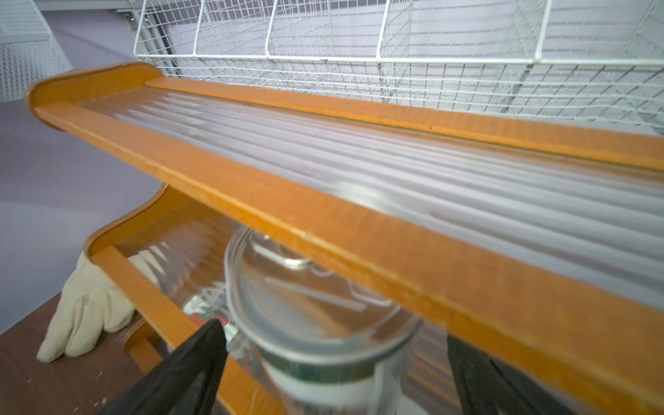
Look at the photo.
> By how much, and which way, is the tin can off to the side of the gripper (centimeters)?
The left/right gap between the gripper fingers and the tin can measures 0.1cm to the left.
> Tell me the distance from the viewpoint to the tin can. In centimeters, please.
Relative to the camera, the tin can sits at a depth of 6.0cm.
